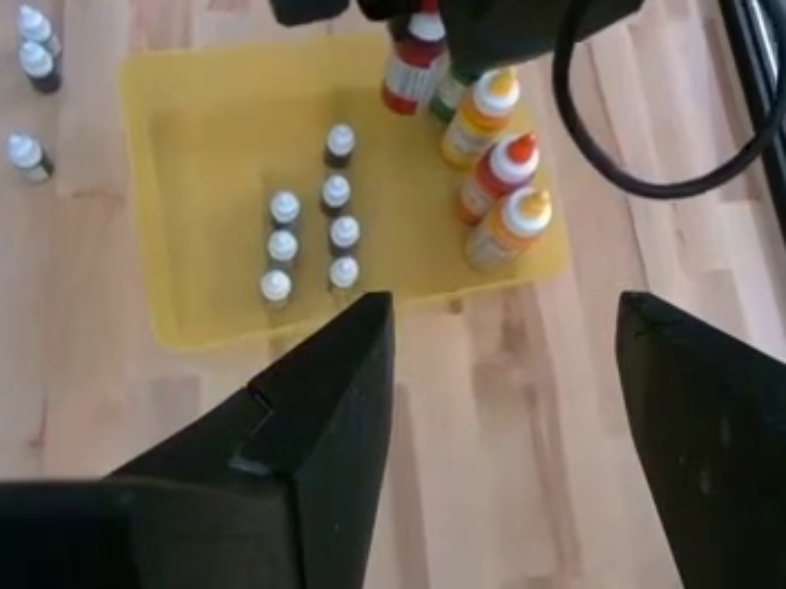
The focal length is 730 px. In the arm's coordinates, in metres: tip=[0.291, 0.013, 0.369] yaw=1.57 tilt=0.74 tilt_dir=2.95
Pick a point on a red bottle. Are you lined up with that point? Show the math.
Red bottle: at (414, 65)
Spot straight below the gripper: (364, 449)
Offset right in the image ≈ 0.013 m
Offset up in the image ≈ 0.211 m
Image right, in the arm's axes = (cos(yaw), sin(yaw)) = (cos(1.57), sin(1.57)) = (0.001, 1.000)
Image up, in the arm's axes = (-sin(yaw), cos(yaw)) = (-1.000, 0.001)
Move = offset right × image right + offset up × image up = 0.013 × (0.001, 1.000) + 0.211 × (-1.000, 0.001) = (-0.211, 0.013) m
New position = tip + move = (0.291, 0.013) + (-0.211, 0.013) = (0.080, 0.026) m
Length of the move = √((-0.211)² + 0.013²) = 0.211 m
Lined up (within 0.02 m)? 0.211 ≥ 0.02, so no
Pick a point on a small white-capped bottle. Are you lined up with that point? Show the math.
Small white-capped bottle: at (32, 159)
Spot straight below the gripper: (364, 449)
Offset right in the image ≈ -0.216 m
Offset up in the image ≈ 0.167 m
Image right, in the arm's axes = (cos(yaw), sin(yaw)) = (cos(1.57), sin(1.57)) = (0.001, 1.000)
Image up, in the arm's axes = (-sin(yaw), cos(yaw)) = (-1.000, 0.001)
Move = offset right × image right + offset up × image up = -0.216 × (0.001, 1.000) + 0.167 × (-1.000, 0.001) = (-0.167, -0.216) m
New position = tip + move = (0.291, 0.013) + (-0.167, -0.216) = (0.124, -0.203) m
Length of the move = √((-0.167)² + (-0.216)²) = 0.273 m
Lined up (within 0.02 m)? 0.273 ≥ 0.02, so no
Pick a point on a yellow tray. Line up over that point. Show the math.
Yellow tray: at (235, 110)
Spot straight below the gripper: (364, 449)
Offset right in the image ≈ -0.102 m
Offset up in the image ≈ 0.229 m
Image right, in the arm's axes = (cos(yaw), sin(yaw)) = (cos(1.57), sin(1.57)) = (0.001, 1.000)
Image up, in the arm's axes = (-sin(yaw), cos(yaw)) = (-1.000, 0.001)
Move = offset right × image right + offset up × image up = -0.102 × (0.001, 1.000) + 0.229 × (-1.000, 0.001) = (-0.229, -0.102) m
New position = tip + move = (0.291, 0.013) + (-0.229, -0.102) = (0.062, -0.089) m
Length of the move = √((-0.229)² + (-0.102)²) = 0.251 m
Lined up to begin with (within 0.02 m)? 0.251 ≥ 0.02, so no
